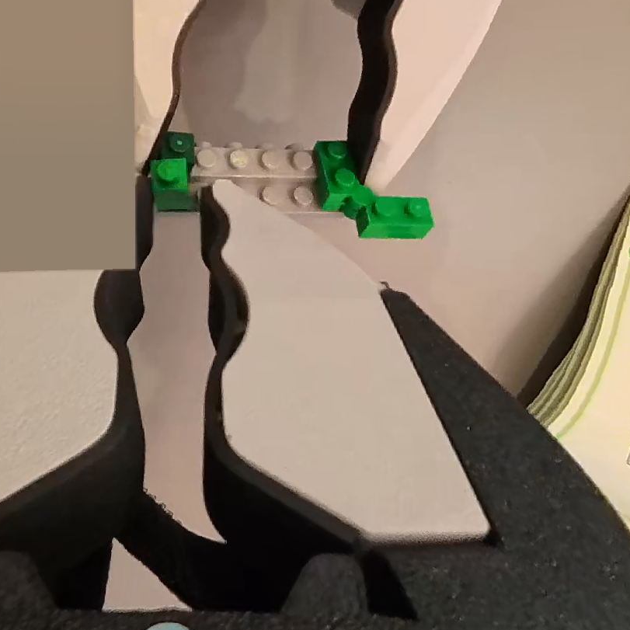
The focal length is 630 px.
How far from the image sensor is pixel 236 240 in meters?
0.105

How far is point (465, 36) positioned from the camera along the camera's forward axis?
13.8 cm

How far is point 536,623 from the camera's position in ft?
0.217

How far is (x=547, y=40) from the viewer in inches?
9.51

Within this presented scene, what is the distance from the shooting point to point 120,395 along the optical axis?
7.6cm

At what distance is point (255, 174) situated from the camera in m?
0.149

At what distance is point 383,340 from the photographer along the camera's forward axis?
0.092m
